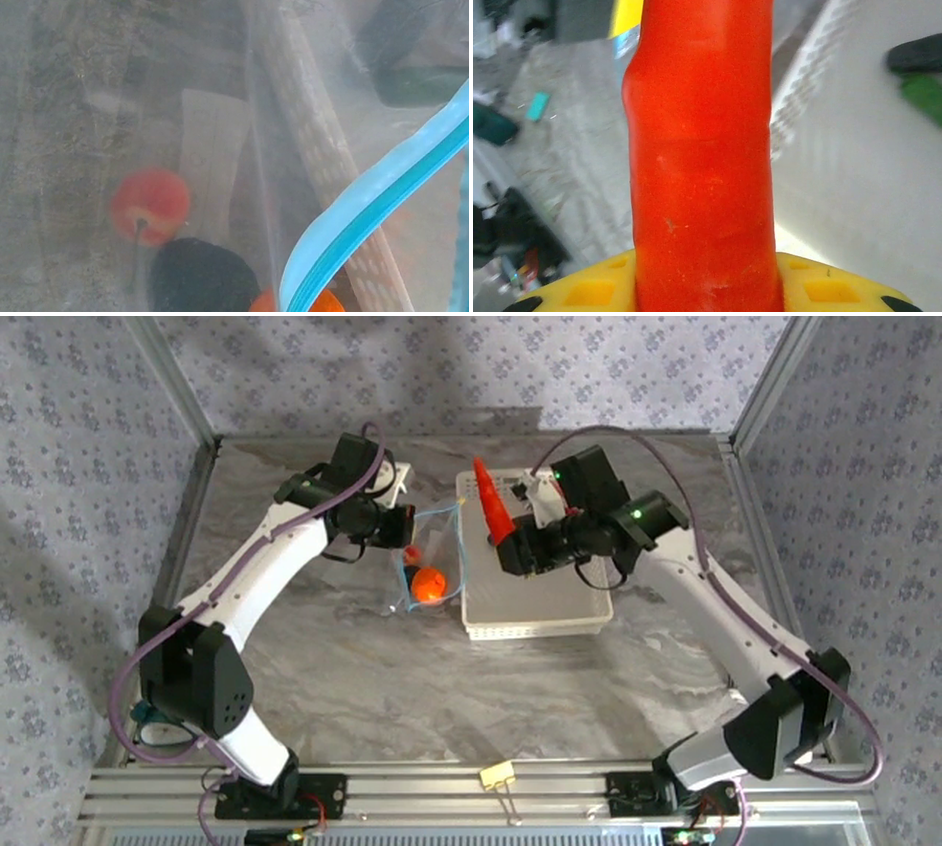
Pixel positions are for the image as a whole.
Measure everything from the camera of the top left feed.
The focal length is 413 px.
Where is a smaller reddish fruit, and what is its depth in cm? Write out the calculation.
Location: (150, 201)
Opposite edges: (115, 192), (187, 218)
Apparent size = √((187 − 115)² + (218 − 192)²) = 77 px
Real size ≈ 4.7 cm
Depth = focal length × real size / apparent size = 413 × 4.7 / 77 = 25.2 cm
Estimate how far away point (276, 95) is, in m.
0.283
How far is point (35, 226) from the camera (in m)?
0.242
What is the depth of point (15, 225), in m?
0.239
